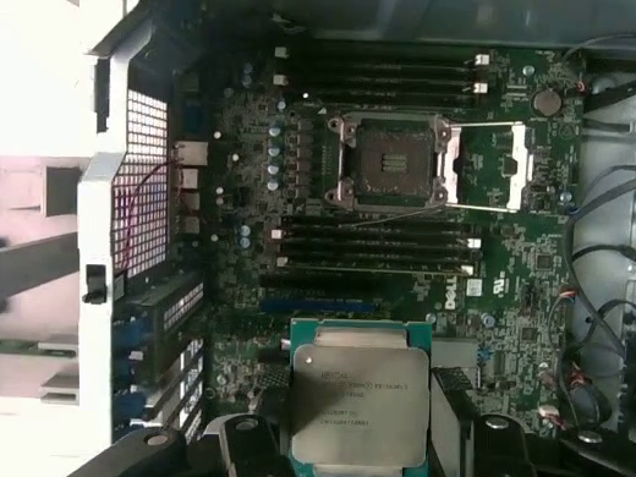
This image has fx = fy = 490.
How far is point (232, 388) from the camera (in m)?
0.392
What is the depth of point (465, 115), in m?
0.373
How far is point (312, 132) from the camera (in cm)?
37.6
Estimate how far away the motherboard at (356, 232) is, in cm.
38.4
